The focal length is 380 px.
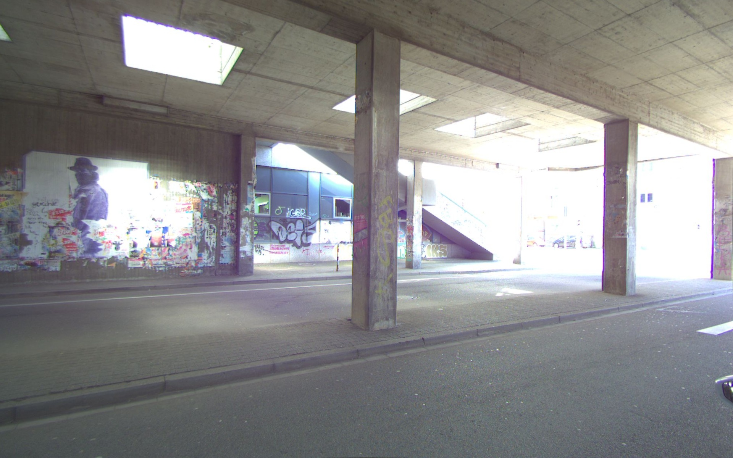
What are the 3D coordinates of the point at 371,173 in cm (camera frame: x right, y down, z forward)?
(3, -77, 519)

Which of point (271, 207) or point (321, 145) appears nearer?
point (321, 145)

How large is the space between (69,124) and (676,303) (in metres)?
15.3

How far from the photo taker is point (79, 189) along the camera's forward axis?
1020cm

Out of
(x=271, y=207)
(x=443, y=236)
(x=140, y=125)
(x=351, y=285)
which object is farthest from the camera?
(x=443, y=236)

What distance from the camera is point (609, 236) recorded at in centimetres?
918

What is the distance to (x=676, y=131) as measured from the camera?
10469 mm

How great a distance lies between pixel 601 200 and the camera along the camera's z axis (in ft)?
31.0

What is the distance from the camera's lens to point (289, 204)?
16.9 meters

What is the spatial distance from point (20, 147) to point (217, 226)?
5.07 m

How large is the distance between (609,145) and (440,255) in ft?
40.5

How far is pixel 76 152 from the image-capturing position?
10.2m

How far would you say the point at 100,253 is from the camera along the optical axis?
10.5 metres

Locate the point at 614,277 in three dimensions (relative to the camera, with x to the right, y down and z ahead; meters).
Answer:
(5.91, 1.05, 9.05)

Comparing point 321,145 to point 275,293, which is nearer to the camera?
point 275,293

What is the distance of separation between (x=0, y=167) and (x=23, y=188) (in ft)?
2.13

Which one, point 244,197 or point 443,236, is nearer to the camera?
point 244,197

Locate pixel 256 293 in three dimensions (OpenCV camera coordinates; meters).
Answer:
(-2.66, 1.39, 8.89)

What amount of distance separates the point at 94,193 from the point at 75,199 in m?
0.46

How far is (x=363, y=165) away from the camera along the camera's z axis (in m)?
5.35

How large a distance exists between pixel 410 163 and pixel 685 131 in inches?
354

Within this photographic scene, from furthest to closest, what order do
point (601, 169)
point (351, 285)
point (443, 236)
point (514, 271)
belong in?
point (443, 236) > point (514, 271) > point (601, 169) > point (351, 285)

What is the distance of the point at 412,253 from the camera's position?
627 inches
